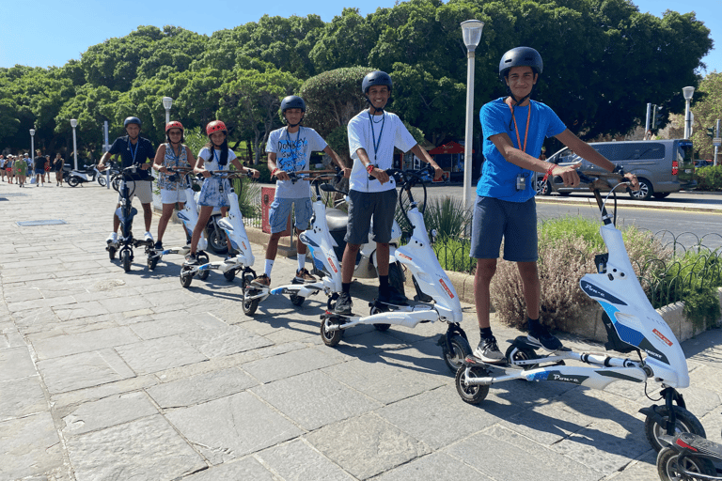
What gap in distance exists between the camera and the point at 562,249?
5.13 meters

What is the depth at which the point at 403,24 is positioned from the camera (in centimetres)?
3328

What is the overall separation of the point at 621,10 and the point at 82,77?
58444mm

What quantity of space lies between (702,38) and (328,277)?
124ft

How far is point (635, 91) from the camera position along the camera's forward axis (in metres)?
34.4

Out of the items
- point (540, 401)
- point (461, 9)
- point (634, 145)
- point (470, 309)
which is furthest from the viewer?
point (461, 9)

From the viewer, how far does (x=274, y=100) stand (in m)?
34.2

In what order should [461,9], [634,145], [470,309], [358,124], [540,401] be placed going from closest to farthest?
[540,401]
[358,124]
[470,309]
[634,145]
[461,9]

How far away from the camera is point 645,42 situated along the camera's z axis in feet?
111

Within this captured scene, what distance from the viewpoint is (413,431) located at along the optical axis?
123 inches

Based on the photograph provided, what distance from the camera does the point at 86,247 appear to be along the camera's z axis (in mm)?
9508

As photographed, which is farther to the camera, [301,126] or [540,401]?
[301,126]

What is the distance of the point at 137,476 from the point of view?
8.84ft

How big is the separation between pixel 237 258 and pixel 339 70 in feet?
69.8

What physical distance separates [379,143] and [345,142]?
63.9 feet

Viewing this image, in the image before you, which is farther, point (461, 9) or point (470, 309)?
point (461, 9)

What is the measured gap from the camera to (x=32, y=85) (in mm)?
62344

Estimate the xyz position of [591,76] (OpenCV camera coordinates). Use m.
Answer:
(13.38, -9.51, 34.44)

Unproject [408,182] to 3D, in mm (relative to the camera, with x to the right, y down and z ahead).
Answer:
(331, -403, 4137)

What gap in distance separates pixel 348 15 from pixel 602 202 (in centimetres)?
3393

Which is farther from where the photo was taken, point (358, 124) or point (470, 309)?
point (470, 309)

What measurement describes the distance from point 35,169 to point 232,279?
39.8 m

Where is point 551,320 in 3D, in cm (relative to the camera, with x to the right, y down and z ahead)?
(152, 64, 475)
